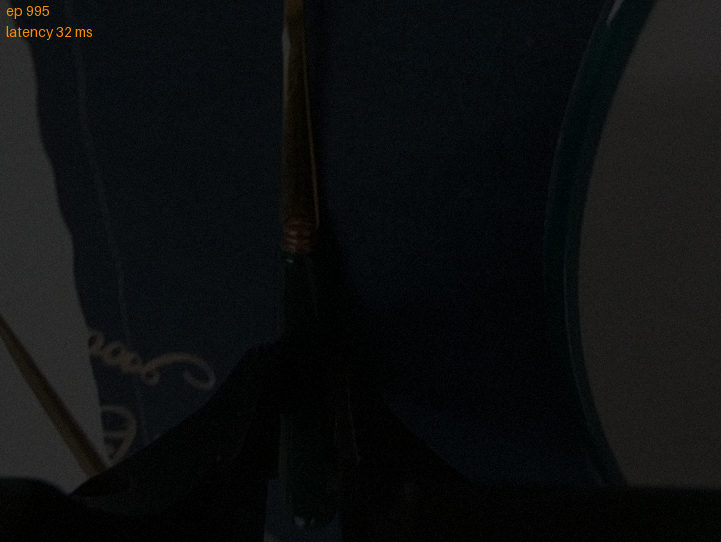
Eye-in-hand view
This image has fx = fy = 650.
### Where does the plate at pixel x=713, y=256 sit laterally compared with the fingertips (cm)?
6 cm right

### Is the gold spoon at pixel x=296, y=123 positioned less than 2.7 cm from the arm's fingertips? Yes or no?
No

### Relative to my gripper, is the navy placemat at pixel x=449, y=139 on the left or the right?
Right

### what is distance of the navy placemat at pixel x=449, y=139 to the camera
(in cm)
11 cm

